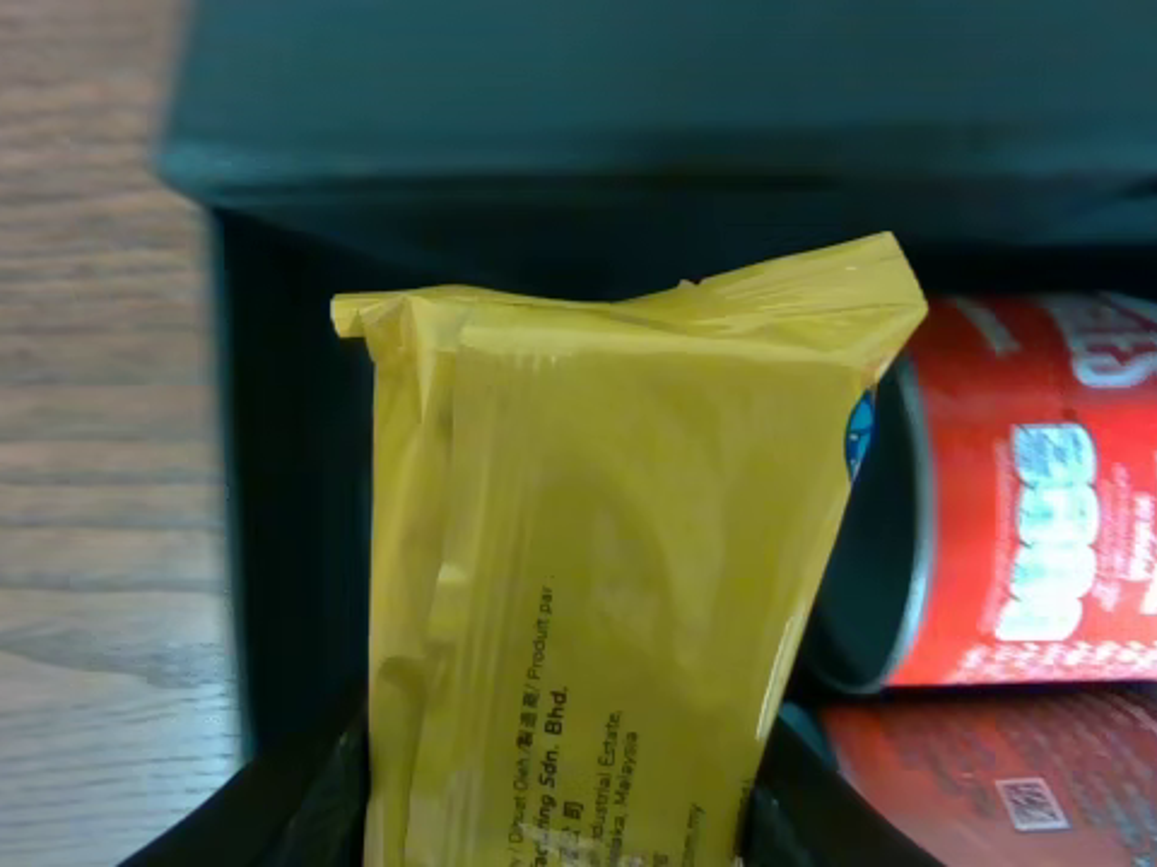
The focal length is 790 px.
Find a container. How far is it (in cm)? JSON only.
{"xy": [1071, 550], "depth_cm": 10.6}
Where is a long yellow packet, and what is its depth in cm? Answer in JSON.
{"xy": [615, 458], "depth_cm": 6.8}
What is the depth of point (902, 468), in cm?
10.9
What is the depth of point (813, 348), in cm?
6.8
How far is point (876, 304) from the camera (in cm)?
7.9
